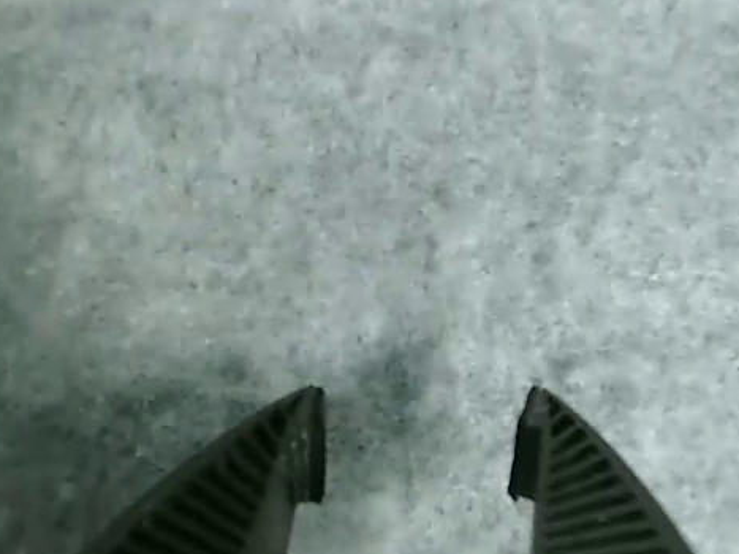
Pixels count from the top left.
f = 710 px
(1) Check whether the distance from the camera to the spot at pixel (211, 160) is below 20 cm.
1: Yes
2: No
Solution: 1
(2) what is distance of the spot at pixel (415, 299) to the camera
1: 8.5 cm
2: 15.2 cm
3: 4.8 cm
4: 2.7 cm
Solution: 2
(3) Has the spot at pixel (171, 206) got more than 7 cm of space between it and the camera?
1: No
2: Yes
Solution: 2
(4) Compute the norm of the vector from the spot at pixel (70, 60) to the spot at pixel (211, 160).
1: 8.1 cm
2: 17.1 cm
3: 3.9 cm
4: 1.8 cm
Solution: 3
